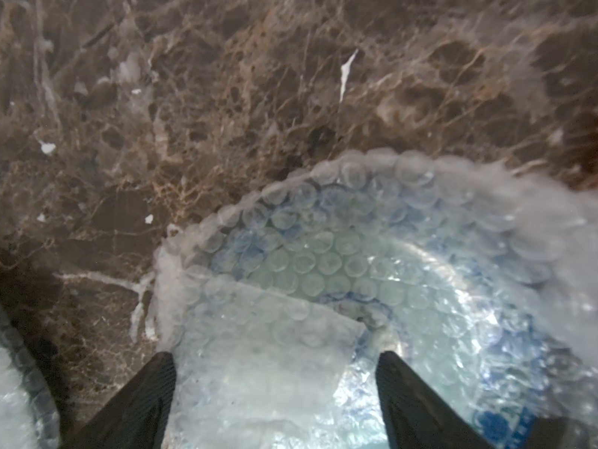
Please report the distance between the lens and point x=67, y=431. No need to be exact. Reply in plain English. Answer: I'd estimate 120 mm.
What distance is there between point x=67, y=431 and point x=191, y=370? No need to be exact. Reply in plain English. Answer: Estimated: 102 mm.
what is distance of point x=191, y=370 to the camera
No need to be exact. Reply in plain English. Answer: Close to 89 mm.
What is the distance between the camera and point x=288, y=39? No need to be exact. Reply in plain English. Answer: About 101 mm from the camera.
How far away from the viewer does point x=181, y=228 sit? No need to be exact. Reply in plain English. Answer: The depth is 109 mm.
dist point x=288, y=39 to point x=385, y=307? No need to be exact. Reply in plain English. Answer: Looks like 109 mm.
Quick one: depth of point x=414, y=107? No need to be exact. Reply in plain English. Answer: About 104 mm.
